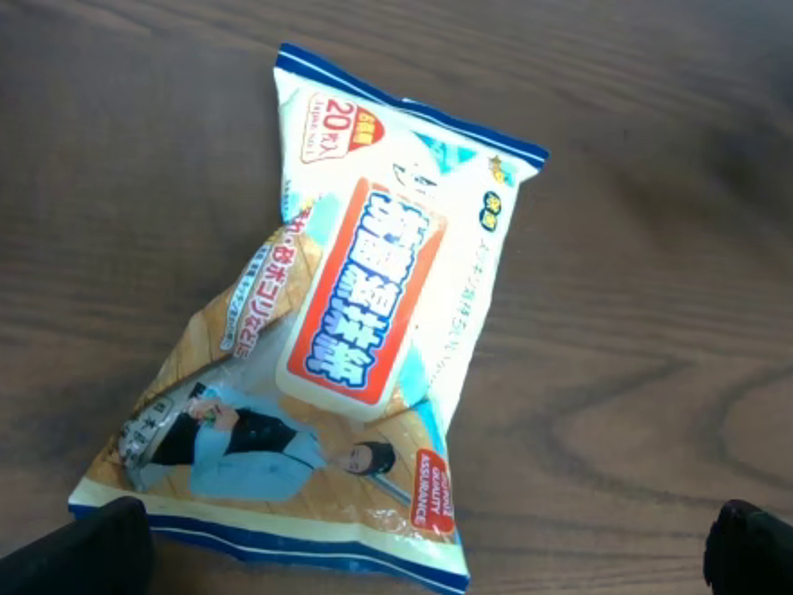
(1) For the snack bag at x=274, y=451, what's the left/right correction for the gripper?
[1] left: 52 mm
[2] right: 52 mm
Solution: [1]
(2) How far should I advance the hand so its fingertips are level with the snack bag at x=274, y=451?
[1] 258 mm
[2] 155 mm
[3] 93 mm
[4] 429 mm
Solution: [3]
